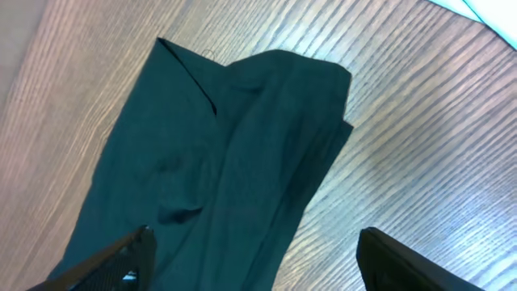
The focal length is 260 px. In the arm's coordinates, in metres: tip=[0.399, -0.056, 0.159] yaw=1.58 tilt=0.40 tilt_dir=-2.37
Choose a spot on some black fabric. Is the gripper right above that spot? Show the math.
Black fabric: at (230, 132)
Going straight down, the gripper lands at: (305, 157)
Offset right in the picture ≈ -0.077 m
Offset up in the picture ≈ 0.021 m
Picture right, in the arm's axes = (cos(yaw), sin(yaw)) = (cos(1.58), sin(1.58)) = (-0.009, 1.000)
Picture up, in the arm's axes = (-sin(yaw), cos(yaw)) = (-1.000, -0.009)
Move = offset right * picture right + offset up * picture up = -0.077 * (-0.009, 1.000) + 0.021 * (-1.000, -0.009) = (-0.020, -0.077) m
Goal = tip + move = (0.399, -0.056) + (-0.020, -0.077) = (0.379, -0.133) m
Distance to move = sqrt((-0.020)^2 + (-0.077)^2) = 0.080 m
Lined up (within 0.02 m)? 0.080 >= 0.02, so no
